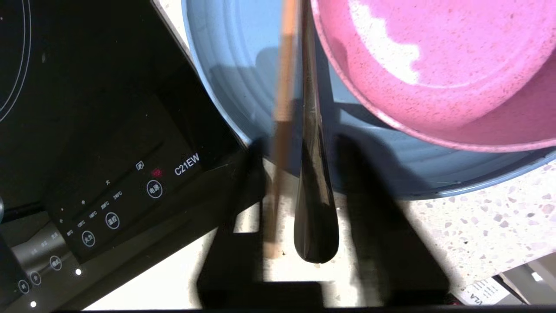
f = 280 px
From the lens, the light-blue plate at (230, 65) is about 15.3 centimeters away.
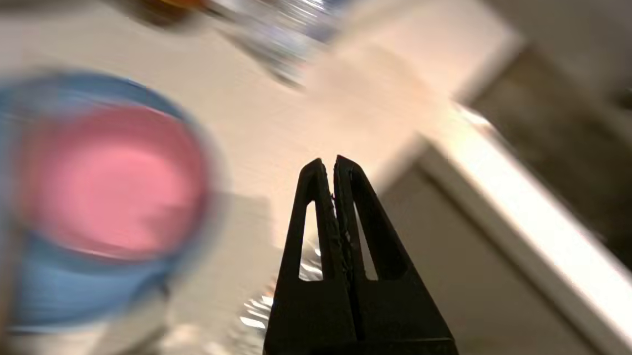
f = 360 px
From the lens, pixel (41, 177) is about 25.5 centimeters away.
